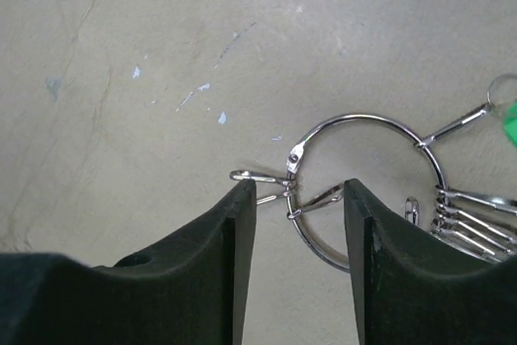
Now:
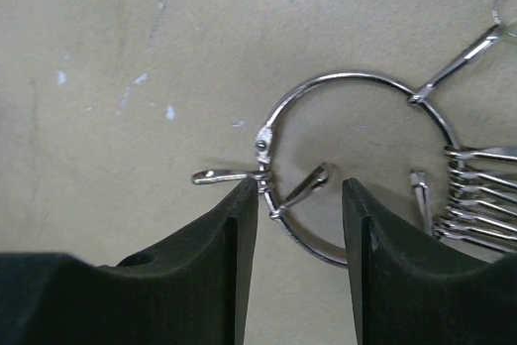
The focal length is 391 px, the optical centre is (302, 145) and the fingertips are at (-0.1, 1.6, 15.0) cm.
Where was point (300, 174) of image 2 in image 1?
[319, 187]
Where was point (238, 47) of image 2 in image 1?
[290, 79]
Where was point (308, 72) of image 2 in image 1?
[341, 109]
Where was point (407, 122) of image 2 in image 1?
[411, 161]
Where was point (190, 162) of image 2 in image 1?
[229, 161]
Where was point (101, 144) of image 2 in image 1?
[155, 132]
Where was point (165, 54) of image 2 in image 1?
[230, 71]
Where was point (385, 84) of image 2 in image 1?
[399, 130]
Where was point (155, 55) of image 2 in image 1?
[220, 70]
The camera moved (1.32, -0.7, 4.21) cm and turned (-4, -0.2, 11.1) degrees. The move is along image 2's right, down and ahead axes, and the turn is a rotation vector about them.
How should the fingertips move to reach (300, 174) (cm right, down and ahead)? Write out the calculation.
Same point in image 1: (319, 187)
Lens distortion: small
Without the rotation = (319, 187) rotated by (4, 0.2, -11.1) degrees = (325, 156)
Disparity in x = 325 - 300 = 25 px
Pixels from centre = 325 - 302 = 23 px
Depth = (focal length * move right - pixels from centre * move ahead) / disparity = (391 * 1.32 - 23 * 4.21) / 25 = (516.12 - 96.83) / 25 = 419.29 / 25 = 16.8 cm
Right of the camera = (x - centre x) * depth / focal length = (300 - 302) * 16.8 / 391 = -0.1 cm
Down from the camera = (y - centre y) * depth / focal length = (174 - 145) * 16.8 / 391 = 1.2 cm
From the fingertips = (right, down, depth) - fingertips = (-0.1, 1.2, 16.8) - (-0.1, 1.6, 15.0) = (0.0, -0.4, 1.8) cm
Would the fingertips close on that exact spot? maybe
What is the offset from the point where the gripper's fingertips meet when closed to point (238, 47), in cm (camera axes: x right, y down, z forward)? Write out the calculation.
Same point in image 1: (290, 79)
Lens distortion: small
Without the rotation = (290, 79) rotated by (4, 0.2, -11.1) degrees = (276, 54)
Disparity in x = 276 - 238 = 38 px
Pixels from centre = 276 - 302 = -26 px
Depth = (focal length * move right - pixels from centre * move ahead) / disparity = (391 * 1.32 - (-26) * 4.21) / 38 = (516.12 - (-109.46)) / 38 = 625.58 / 38 = 16.5 cm
Right of the camera = (x - centre x) * depth / focal length = (238 - 302) * 16.5 / 391 = -2.7 cm
Down from the camera = (y - centre y) * depth / focal length = (47 - 145) * 16.5 / 391 = -4.1 cm
From the fingertips = (right, down, depth) - fingertips = (-2.7, -4.1, 16.5) - (-0.1, 1.6, 15.0) = (-2.6, -5.7, 1.5) cm
Would the fingertips close on that exact spot? no
